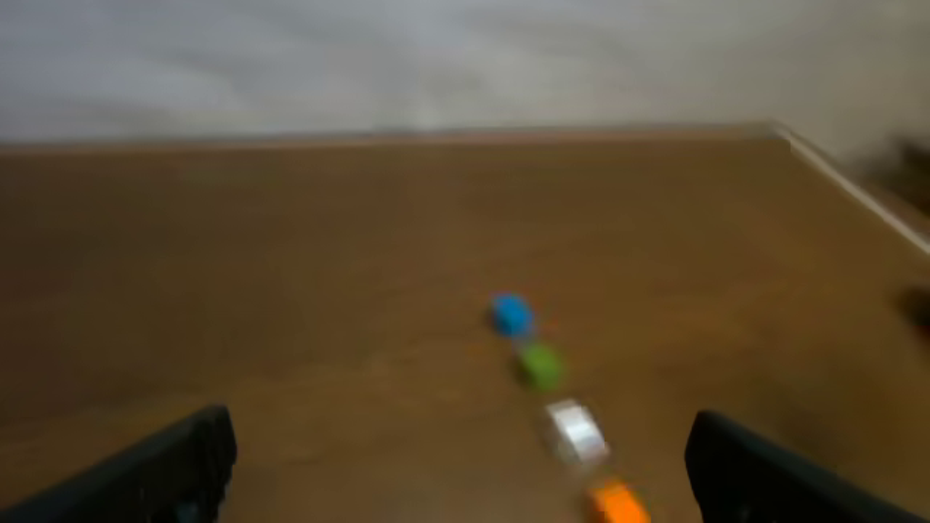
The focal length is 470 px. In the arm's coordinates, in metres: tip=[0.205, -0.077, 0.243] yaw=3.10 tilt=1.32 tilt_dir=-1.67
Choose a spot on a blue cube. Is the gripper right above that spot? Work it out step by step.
Blue cube: at (510, 314)
Where the gripper would land: below the image
Gap right in the image: about 0.077 m
Gap up in the image: about 0.246 m
Image right, in the arm's axes = (cos(yaw), sin(yaw)) = (cos(3.10), sin(3.10)) = (-0.999, 0.042)
Image up, in the arm's axes = (-sin(yaw), cos(yaw)) = (-0.042, -0.999)
Move = gap right * image right + gap up * image up = 0.077 * (-0.999, 0.042) + 0.246 * (-0.042, -0.999) = (-0.087, -0.243) m
Target = tip + move = (0.205, -0.077) + (-0.087, -0.243) = (0.118, -0.320) m
Distance to move = sqrt((-0.087)^2 + (-0.243)^2) = 0.258 m
Lined up (within 0.02 m)? 0.258 >= 0.02, so no
